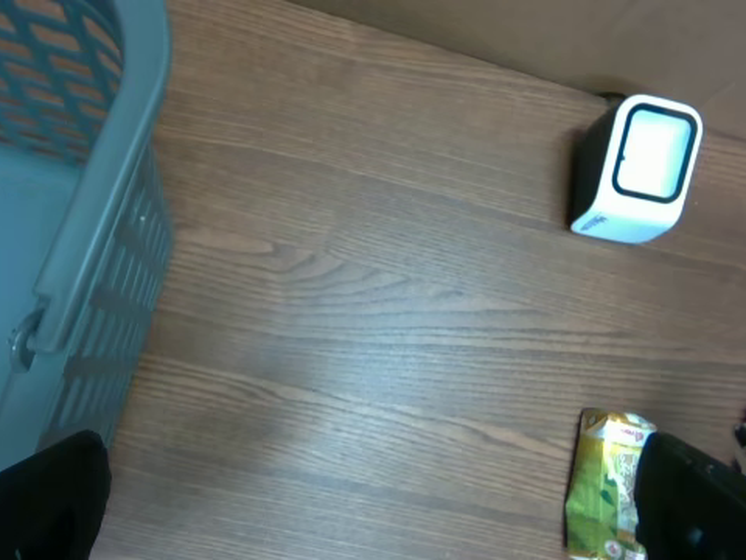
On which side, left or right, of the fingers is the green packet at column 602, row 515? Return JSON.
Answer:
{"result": "right"}
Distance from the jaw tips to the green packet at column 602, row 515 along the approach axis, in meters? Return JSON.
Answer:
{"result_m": 0.237}
